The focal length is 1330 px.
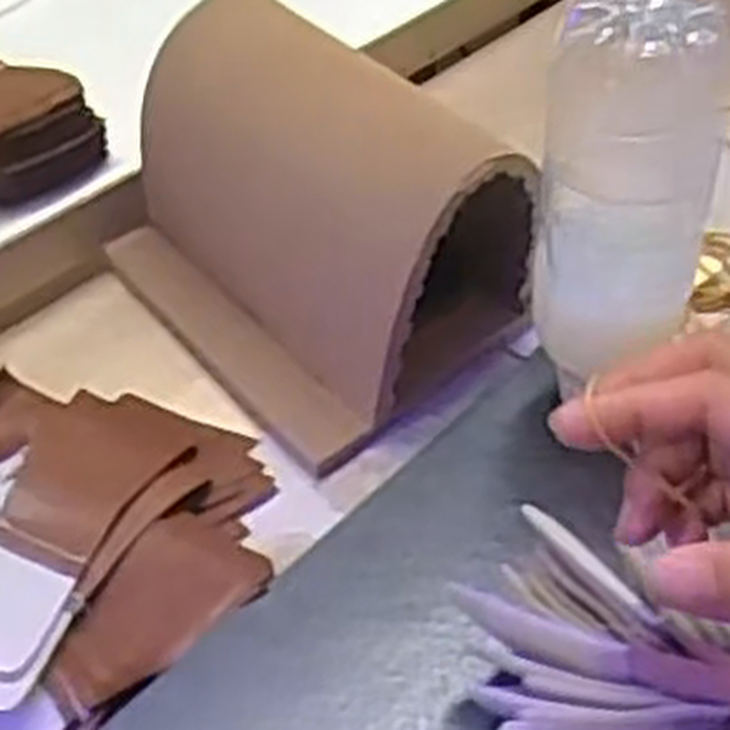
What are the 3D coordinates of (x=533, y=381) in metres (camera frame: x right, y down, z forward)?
(0.076, 0.007, 0.607)

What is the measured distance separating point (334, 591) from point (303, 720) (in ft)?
0.178

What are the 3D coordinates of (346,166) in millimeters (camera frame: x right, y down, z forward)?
(-8, -90, 594)

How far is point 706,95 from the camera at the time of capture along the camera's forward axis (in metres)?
0.454

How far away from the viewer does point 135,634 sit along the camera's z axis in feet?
1.698

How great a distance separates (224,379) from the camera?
629mm

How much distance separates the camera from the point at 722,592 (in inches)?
13.90

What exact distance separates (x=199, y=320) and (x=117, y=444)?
0.284 feet

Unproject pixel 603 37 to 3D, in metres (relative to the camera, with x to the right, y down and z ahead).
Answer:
(0.081, -0.112, 0.447)

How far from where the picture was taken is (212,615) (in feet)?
1.754

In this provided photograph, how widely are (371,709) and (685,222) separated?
21.2 centimetres

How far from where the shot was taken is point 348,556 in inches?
21.49

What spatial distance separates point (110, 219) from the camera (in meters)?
0.683

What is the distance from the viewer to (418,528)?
0.555 m

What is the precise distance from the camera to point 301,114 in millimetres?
603
